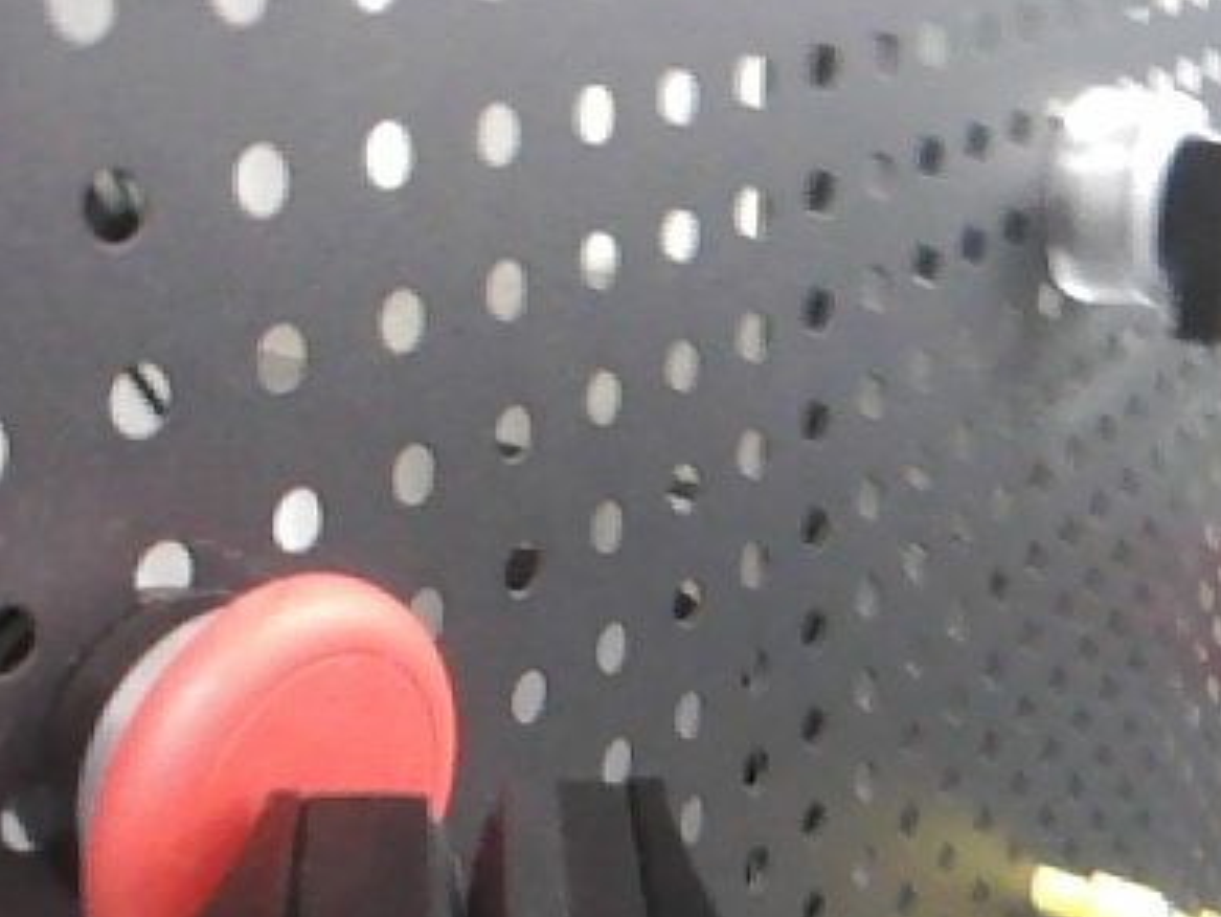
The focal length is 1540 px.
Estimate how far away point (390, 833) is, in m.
0.10
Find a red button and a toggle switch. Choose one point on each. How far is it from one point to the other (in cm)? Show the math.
Red button: pixel (262, 739), depth ≈ 12.1 cm
Toggle switch: pixel (1153, 202), depth ≈ 25.4 cm
Gap in the image plane ≈ 14.5 cm
Depth gap = 25.4 - 12.1 = 13.3 cm
Straight-line distance = √(gap in the image plane² + depth gap²) = √(14.5² + 13.3²) = 19.7 cm
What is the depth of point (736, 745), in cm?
21.6
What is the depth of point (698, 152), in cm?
18.4
